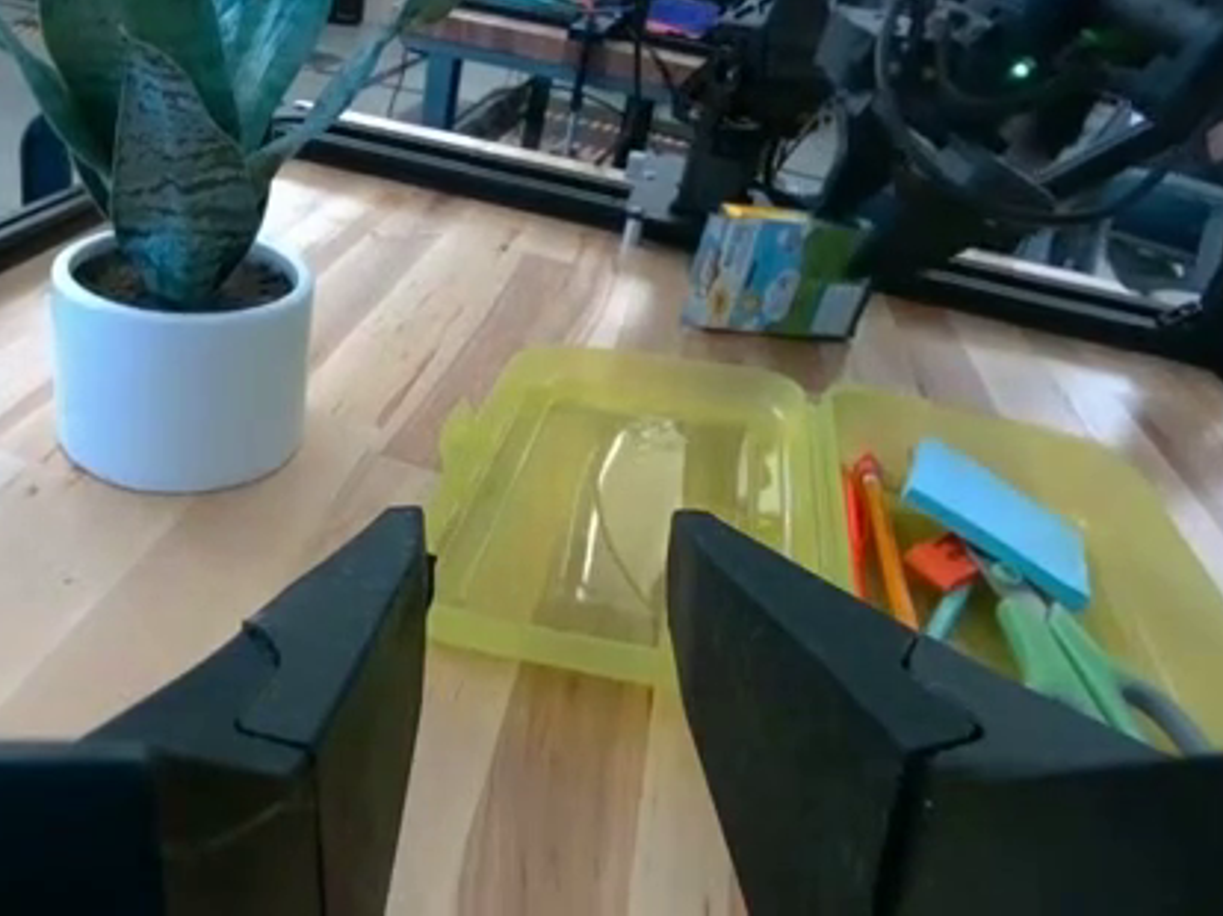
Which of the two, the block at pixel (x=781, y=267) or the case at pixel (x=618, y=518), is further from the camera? block
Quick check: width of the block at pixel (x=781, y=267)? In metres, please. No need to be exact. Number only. 0.11
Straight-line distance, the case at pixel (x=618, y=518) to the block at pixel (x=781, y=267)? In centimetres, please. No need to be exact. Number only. 24
